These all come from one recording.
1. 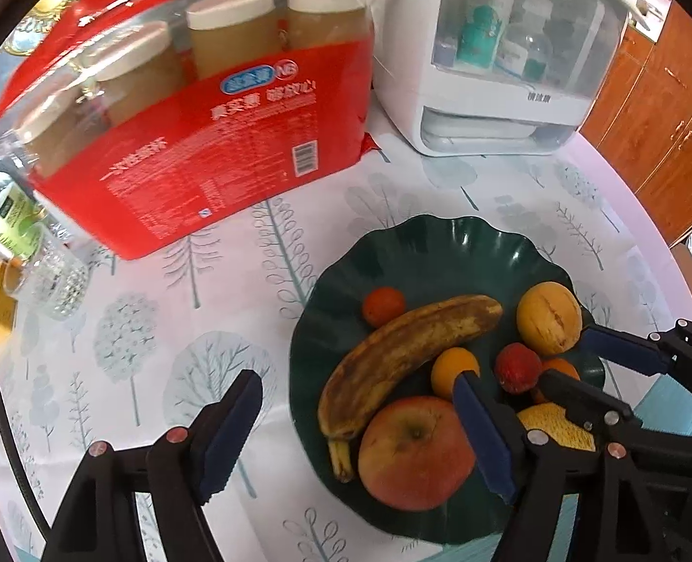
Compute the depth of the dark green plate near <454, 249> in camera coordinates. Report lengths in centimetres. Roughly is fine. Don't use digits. Twenty-two centimetres.
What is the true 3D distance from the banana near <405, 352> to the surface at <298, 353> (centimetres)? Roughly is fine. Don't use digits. Seven centimetres.
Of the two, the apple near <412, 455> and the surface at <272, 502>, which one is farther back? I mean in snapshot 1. The surface at <272, 502>.
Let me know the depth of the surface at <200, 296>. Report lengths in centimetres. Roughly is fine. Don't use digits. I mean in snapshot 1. Twenty-three centimetres.
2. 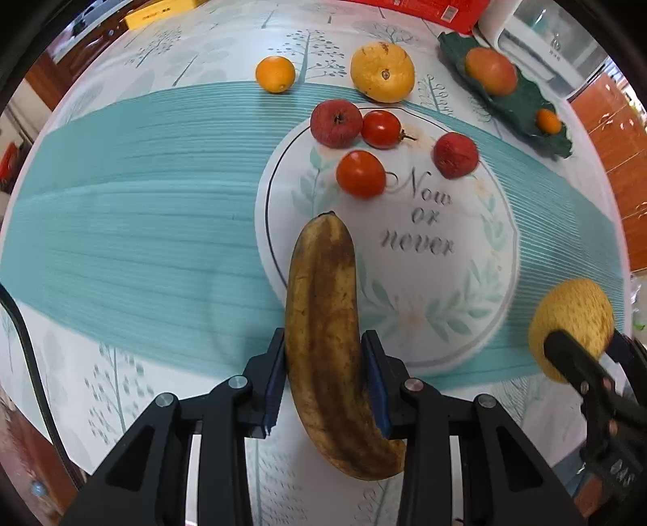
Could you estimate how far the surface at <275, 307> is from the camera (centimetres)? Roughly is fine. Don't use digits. Thirteen centimetres.
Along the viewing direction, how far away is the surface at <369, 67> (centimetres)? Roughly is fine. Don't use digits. Thirteen centimetres.
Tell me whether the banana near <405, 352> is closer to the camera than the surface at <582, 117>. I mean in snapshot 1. Yes.
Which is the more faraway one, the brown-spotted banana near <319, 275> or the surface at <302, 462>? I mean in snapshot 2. The surface at <302, 462>.
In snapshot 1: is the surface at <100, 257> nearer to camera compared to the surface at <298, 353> No.
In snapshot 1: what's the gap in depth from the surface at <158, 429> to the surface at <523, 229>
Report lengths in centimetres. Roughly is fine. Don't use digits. Eight centimetres.
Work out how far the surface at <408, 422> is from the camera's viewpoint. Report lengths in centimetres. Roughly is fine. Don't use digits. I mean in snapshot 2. Six centimetres.
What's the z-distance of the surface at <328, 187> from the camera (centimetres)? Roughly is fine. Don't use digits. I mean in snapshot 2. Fifteen centimetres.
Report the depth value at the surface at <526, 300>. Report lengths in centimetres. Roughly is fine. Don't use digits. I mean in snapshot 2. Fifteen centimetres.
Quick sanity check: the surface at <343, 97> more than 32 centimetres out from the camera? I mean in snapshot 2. No.
